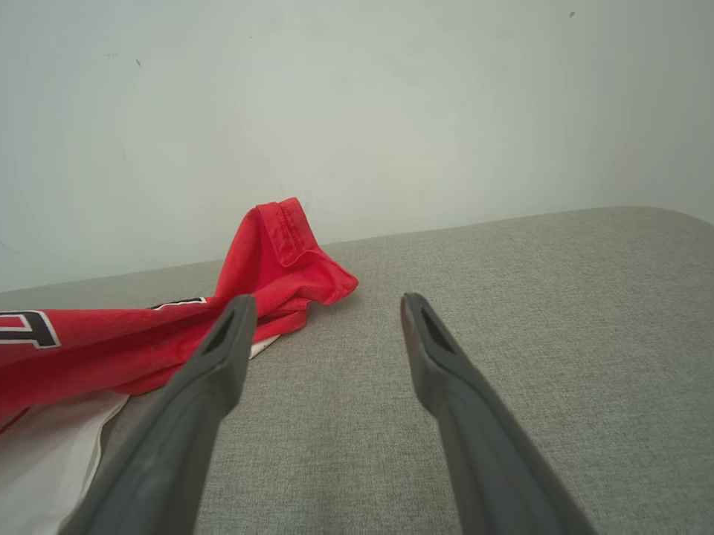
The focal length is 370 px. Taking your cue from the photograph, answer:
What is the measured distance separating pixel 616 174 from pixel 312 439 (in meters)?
0.534

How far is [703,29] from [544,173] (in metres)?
0.232

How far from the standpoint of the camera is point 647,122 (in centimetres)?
47.0

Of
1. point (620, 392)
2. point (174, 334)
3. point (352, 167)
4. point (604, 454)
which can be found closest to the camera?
point (604, 454)

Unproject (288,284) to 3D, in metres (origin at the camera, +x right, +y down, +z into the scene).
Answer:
(-0.050, 0.013, 0.265)

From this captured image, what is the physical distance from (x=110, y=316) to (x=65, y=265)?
548 mm

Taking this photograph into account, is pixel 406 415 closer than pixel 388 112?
Yes

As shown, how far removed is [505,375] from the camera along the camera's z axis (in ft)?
0.694

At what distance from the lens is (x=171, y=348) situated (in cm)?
22.6

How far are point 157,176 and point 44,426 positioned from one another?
1.291 feet

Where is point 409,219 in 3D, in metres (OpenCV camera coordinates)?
(0.078, -0.071, 0.544)

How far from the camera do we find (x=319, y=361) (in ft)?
0.781

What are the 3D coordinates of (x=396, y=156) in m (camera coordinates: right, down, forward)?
(0.055, -0.152, 0.502)

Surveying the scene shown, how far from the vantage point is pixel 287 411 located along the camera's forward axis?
0.686 feet

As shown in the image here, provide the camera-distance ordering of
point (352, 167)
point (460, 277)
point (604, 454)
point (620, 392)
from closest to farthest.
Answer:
point (604, 454) → point (620, 392) → point (460, 277) → point (352, 167)

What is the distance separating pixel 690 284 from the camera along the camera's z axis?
0.863ft

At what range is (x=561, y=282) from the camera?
280 mm

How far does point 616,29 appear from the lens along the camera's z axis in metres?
0.422

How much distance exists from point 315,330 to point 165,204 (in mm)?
405

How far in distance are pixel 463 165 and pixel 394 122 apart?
11.2 centimetres

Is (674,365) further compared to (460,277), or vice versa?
(460,277)

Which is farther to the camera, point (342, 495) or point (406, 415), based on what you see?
point (406, 415)

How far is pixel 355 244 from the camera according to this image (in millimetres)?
399
